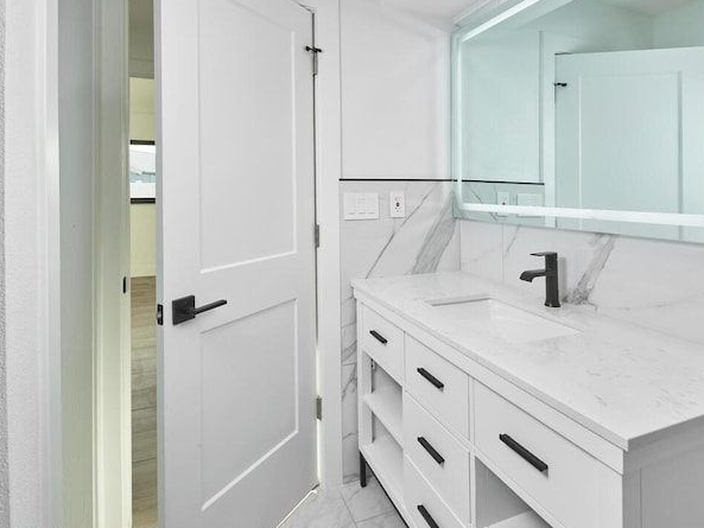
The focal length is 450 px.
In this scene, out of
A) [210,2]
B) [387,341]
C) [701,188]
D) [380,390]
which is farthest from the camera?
[380,390]

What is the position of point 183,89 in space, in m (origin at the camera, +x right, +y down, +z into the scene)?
(-0.47, -0.49, 1.27)

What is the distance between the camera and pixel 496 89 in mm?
1835

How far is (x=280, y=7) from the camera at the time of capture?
1.62 m

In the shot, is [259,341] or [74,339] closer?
[74,339]

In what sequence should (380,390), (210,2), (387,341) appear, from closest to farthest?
(210,2)
(387,341)
(380,390)

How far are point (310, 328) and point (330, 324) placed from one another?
0.09 meters

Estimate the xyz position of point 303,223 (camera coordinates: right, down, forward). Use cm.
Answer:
(-19, -16, 177)

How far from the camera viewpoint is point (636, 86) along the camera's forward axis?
1.23 metres

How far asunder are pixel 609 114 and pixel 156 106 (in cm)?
129

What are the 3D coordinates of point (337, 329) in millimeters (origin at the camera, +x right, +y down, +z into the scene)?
(-60, 275, 1877)

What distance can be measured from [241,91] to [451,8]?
103 cm

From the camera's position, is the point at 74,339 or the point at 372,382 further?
the point at 372,382

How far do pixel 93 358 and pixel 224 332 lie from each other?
1.41 feet

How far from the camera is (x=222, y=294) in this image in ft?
4.62

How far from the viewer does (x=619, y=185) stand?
4.21 feet

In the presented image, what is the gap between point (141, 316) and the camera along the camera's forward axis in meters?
4.75

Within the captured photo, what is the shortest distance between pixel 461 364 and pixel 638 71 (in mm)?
935

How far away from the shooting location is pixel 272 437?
1.65m

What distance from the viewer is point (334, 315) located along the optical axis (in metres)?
1.87

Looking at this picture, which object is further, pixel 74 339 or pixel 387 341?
pixel 387 341

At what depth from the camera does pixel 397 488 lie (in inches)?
60.8

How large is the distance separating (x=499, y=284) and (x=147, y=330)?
359cm
